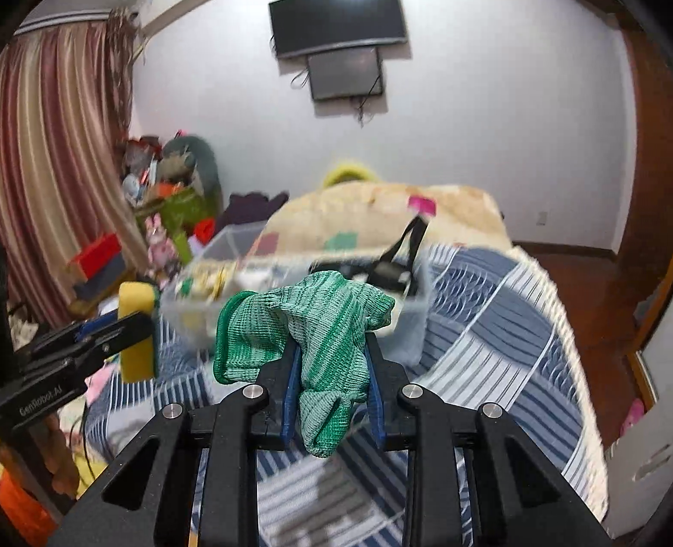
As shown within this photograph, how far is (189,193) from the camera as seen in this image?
1.47m

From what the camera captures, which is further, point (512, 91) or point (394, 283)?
point (512, 91)

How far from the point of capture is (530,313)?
19.9 cm

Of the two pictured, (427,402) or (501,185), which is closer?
(427,402)

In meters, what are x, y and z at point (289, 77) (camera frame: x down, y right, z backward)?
(-1.147, -0.261, -1.234)

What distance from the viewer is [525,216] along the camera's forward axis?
139.1 centimetres

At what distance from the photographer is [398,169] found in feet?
4.75

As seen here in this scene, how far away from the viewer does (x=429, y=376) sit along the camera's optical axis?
19.3 centimetres

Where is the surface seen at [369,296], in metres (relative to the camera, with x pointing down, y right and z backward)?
(0.010, 0.014, -0.111)

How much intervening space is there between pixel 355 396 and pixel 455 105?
1585 mm

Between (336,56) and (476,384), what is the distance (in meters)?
1.53

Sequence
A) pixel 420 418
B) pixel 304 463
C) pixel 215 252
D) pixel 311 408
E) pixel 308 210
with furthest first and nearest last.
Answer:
1. pixel 308 210
2. pixel 215 252
3. pixel 304 463
4. pixel 311 408
5. pixel 420 418

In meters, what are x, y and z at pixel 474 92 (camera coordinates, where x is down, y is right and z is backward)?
(-1.002, 0.771, -1.075)

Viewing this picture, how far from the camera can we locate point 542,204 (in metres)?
1.31

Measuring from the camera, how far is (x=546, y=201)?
50.85 inches

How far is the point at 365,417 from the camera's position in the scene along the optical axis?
175 millimetres

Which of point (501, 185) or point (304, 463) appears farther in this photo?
point (501, 185)

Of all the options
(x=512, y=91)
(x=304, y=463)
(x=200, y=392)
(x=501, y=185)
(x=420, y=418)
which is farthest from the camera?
(x=501, y=185)

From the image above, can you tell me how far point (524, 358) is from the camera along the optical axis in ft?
0.56

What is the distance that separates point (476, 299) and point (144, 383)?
37.8 centimetres

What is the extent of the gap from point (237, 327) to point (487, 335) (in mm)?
199

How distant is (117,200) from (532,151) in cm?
265.3

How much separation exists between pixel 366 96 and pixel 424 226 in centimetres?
137.4
